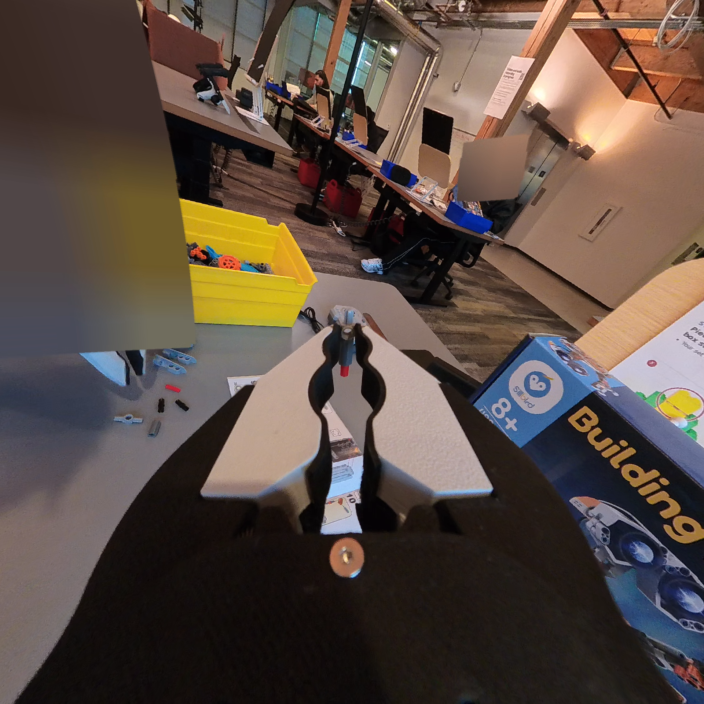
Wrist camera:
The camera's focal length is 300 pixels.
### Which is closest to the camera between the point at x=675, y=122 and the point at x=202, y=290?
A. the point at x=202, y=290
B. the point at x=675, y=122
A.

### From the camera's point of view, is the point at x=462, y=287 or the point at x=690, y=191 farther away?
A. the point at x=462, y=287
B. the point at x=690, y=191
B.

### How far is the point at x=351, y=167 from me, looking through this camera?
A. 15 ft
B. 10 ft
B.

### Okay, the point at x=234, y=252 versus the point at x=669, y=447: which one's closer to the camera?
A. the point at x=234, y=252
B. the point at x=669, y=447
B.

